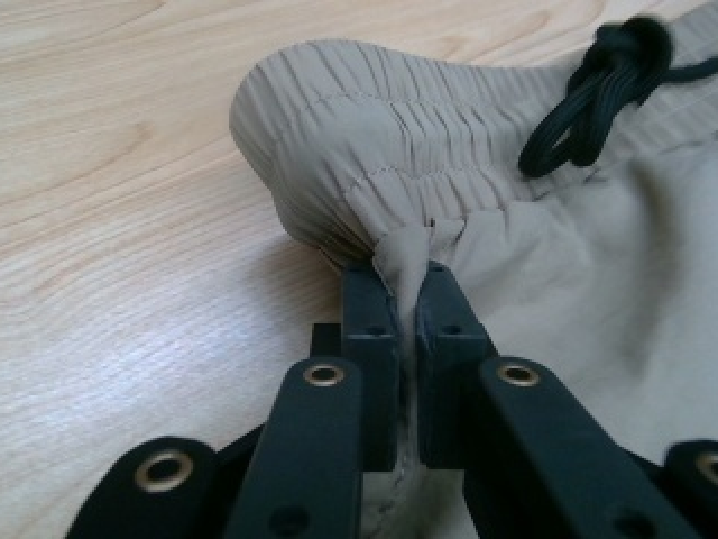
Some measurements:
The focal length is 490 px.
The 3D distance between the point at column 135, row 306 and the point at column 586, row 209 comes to 0.149m.
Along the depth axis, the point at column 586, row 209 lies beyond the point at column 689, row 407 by 0.043m.
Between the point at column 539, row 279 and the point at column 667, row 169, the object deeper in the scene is the point at column 667, row 169.
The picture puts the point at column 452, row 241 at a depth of 0.150m.
